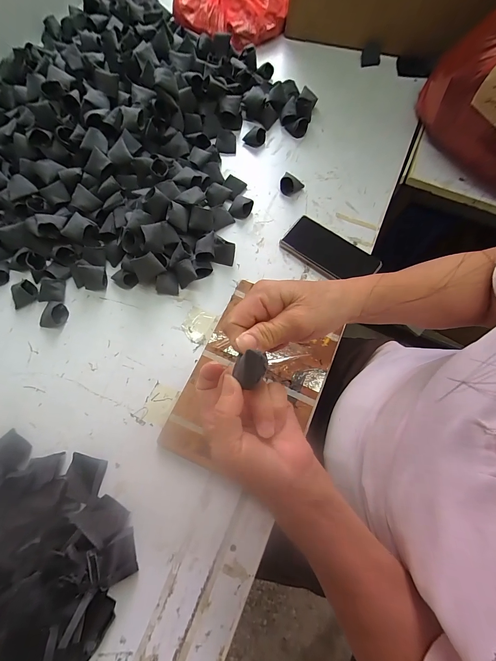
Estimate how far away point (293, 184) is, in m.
0.52
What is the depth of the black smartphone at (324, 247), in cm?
50.5
